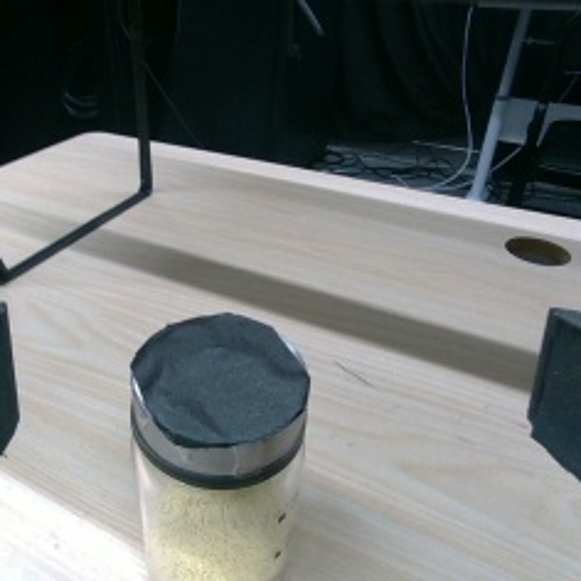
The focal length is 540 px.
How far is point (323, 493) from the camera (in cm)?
25.1
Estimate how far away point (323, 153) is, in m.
2.366
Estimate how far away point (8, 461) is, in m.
0.266
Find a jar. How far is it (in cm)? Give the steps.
Location: (220, 377)
Opposite edges: (134, 448), (301, 448)
Span in pixels = 301 − 134 = 167 px
Real span ≈ 5.0 cm
Distance = focal length × real span ÷ span in pixels = 540 × 5.0 ÷ 167 = 16.2 cm
